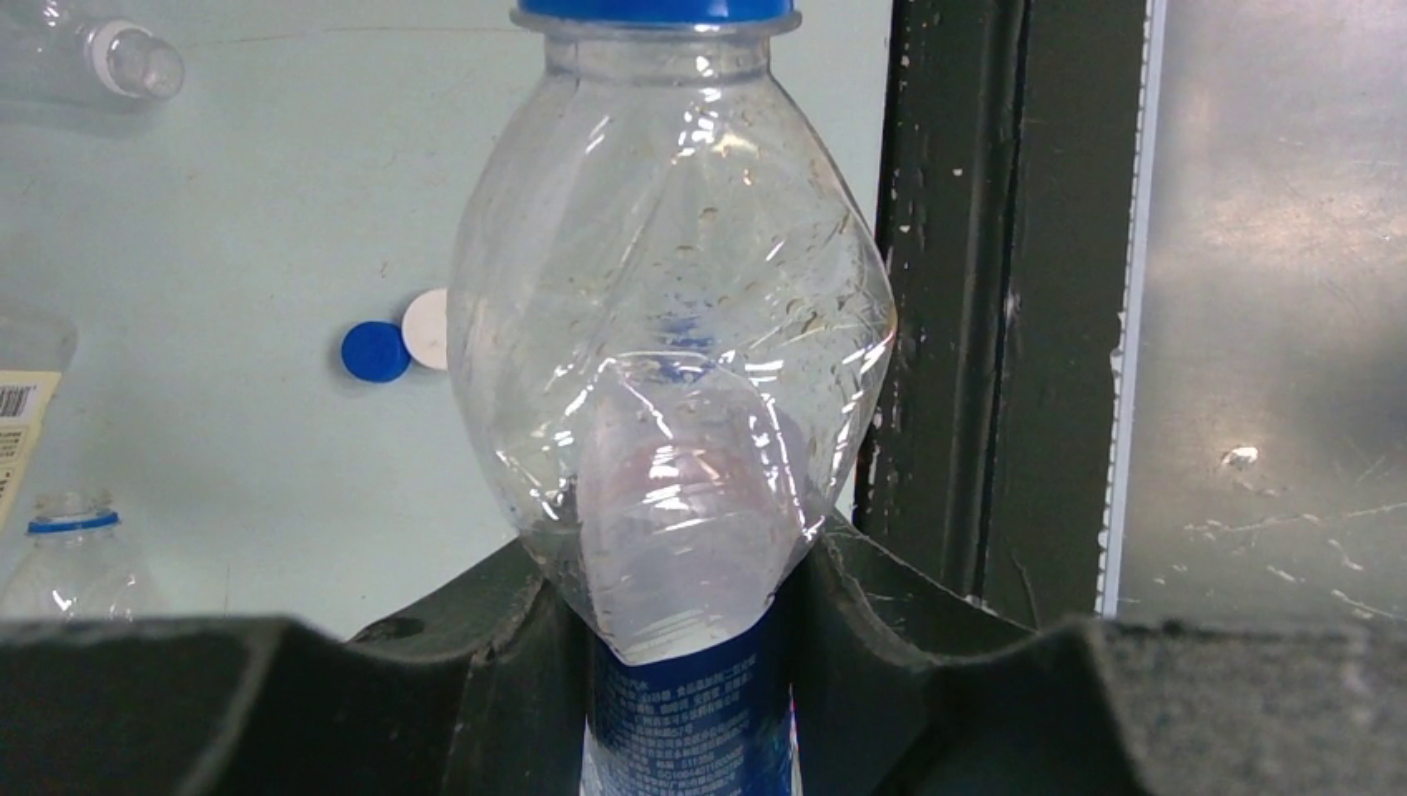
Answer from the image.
**What is the depth value of the blue cap at (x=374, y=347) (cm)?**
34.4

**How wide does the blue cap at (x=374, y=347) measure (cm)?**
3.2

**Pick the nearer of the white cap at (x=427, y=314) and the bottle at (x=671, y=302).**
bottle

